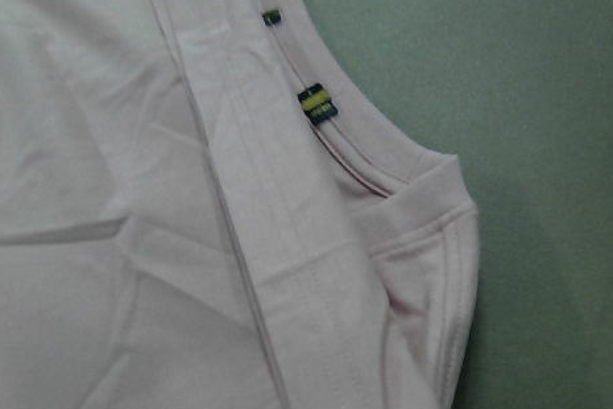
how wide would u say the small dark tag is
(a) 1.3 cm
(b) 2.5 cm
a
